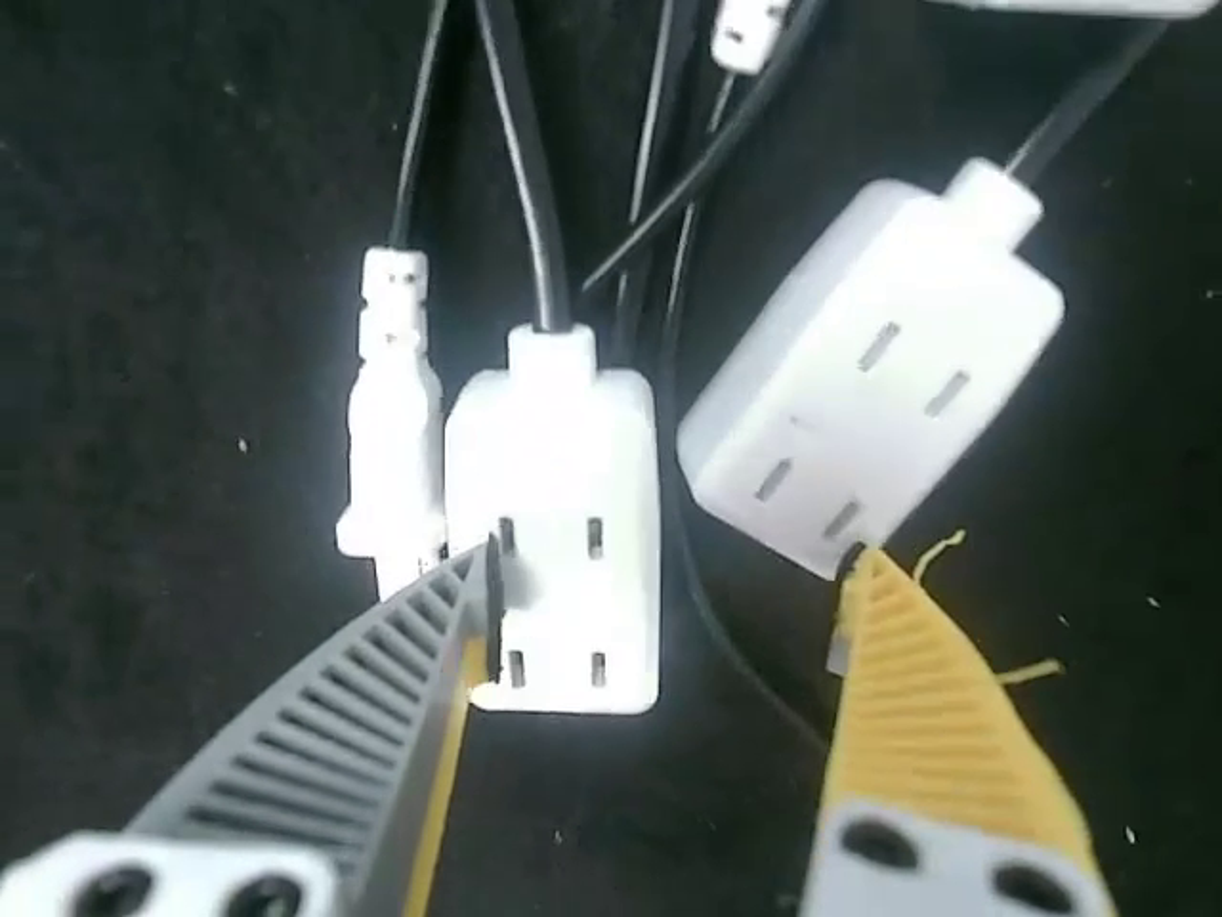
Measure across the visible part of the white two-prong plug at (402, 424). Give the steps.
Physical span ≈ 1.3 cm
Edges: (350, 424), (440, 424)
Span in pixels = 440 − 350 = 90 px
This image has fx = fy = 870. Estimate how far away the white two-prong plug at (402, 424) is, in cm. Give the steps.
Depth = focal length × physical span / span in pixels = 870 × 1.3 / 90 = 12.6 cm
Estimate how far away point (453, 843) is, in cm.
16.8
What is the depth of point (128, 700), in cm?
15.2
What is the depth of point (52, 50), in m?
0.110
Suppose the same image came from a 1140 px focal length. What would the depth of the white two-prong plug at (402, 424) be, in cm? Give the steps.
Depth = focal length × physical span / span in pixels = 1140 × 1.3 / 90 = 16.5 cm
